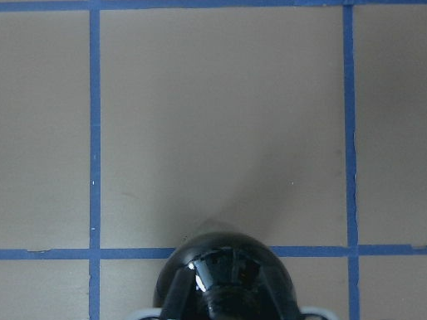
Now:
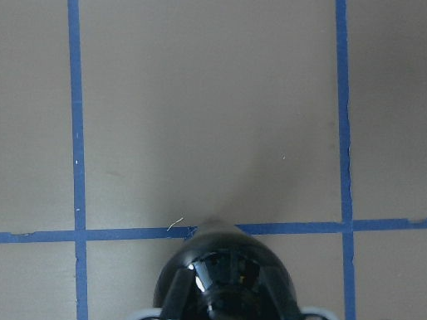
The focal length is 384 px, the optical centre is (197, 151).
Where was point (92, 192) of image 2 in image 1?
[107, 212]
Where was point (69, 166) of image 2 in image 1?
[86, 186]
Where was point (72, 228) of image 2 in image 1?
[87, 246]
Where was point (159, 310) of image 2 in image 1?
on the gripper
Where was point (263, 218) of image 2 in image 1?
[272, 241]
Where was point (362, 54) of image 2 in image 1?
[368, 86]
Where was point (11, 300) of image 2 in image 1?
[25, 316]
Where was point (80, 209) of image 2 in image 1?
[96, 228]
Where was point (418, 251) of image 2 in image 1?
[421, 277]
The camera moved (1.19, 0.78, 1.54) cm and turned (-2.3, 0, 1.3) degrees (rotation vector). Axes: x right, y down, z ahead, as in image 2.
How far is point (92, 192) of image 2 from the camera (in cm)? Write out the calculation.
Match in image 1: (107, 212)
Lens distortion: small
Corrected for the turn = (107, 212) rotated by (2.3, 0, -1.3) degrees = (109, 198)
Parallax in x = 109 - 92 = 17 px
Pixels from centre = 109 - 197 = -88 px
Depth = (focal length * move right - pixels from centre * move ahead) / parallax = (384 * 1.19 - (-88) * 1.54) / 17 = (456.96 - (-135.52)) / 17 = 592.48 / 17 = 34.9 cm
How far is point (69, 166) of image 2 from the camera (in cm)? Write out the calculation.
Match in image 1: (86, 186)
Lens distortion: small
Corrected for the turn = (86, 186) rotated by (2.3, 0, -1.3) degrees = (87, 173)
Parallax in x = 87 - 69 = 18 px
Pixels from centre = 87 - 197 = -110 px
Depth = (focal length * move right - pixels from centre * move ahead) / parallax = (384 * 1.19 - (-110) * 1.54) / 18 = (456.96 - (-169.4)) / 18 = 626.36 / 18 = 34.8 cm
